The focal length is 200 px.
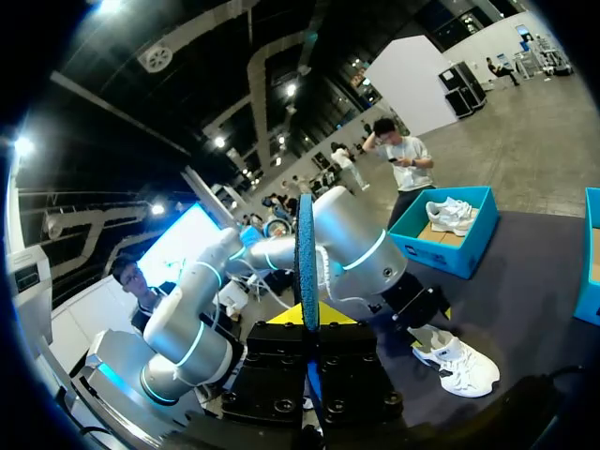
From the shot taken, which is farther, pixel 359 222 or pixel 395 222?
pixel 395 222

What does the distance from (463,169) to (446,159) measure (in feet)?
2.296

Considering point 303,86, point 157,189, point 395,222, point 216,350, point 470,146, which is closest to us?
point 216,350

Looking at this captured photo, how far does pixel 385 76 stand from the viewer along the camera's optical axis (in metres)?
4.322

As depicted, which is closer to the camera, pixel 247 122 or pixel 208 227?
pixel 208 227

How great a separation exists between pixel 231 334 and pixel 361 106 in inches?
303.37

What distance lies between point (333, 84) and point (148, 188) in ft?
23.928

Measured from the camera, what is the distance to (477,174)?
5.976 feet

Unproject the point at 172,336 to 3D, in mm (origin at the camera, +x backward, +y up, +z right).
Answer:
(-247, -188, -252)

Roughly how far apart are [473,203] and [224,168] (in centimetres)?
754.9

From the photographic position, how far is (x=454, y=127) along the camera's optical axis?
3.595 meters

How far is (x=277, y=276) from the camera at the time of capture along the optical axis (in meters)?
3.330

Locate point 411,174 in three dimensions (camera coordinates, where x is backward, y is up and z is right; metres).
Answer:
(-1.636, 0.521, 0.916)

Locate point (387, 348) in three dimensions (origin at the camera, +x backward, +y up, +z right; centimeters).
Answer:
(-50.5, -36.7, 23.2)

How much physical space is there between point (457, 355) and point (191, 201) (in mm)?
7452

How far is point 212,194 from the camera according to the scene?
592.0cm

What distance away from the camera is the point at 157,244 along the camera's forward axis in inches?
55.37

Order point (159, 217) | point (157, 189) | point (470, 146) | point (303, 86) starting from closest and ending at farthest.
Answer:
point (470, 146) → point (157, 189) → point (159, 217) → point (303, 86)

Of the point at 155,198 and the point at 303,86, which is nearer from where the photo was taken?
the point at 155,198

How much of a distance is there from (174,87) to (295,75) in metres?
3.968

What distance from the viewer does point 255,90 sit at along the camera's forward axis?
4649 mm

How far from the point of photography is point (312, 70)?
526.0 centimetres

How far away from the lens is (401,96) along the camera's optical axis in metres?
4.534
